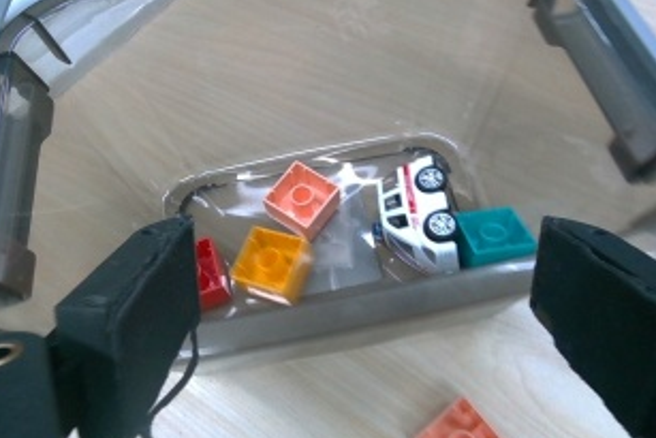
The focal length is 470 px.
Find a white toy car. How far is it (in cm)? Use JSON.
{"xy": [417, 216], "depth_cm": 23.6}
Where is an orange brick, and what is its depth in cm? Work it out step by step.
Location: (272, 263)
Opposite edges: (237, 255), (307, 275)
Apparent size = √((307 - 237)² + (275 - 255)²) = 73 px
Real size ≈ 3.9 cm
Depth = focal length · real size / apparent size = 470 · 3.9 / 73 = 25.1 cm
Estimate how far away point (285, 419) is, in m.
0.234
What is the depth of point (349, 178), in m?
0.294
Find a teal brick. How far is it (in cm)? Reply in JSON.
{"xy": [501, 236], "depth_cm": 24.1}
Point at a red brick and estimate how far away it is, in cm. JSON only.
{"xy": [212, 274], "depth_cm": 24.7}
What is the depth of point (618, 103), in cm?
16.8
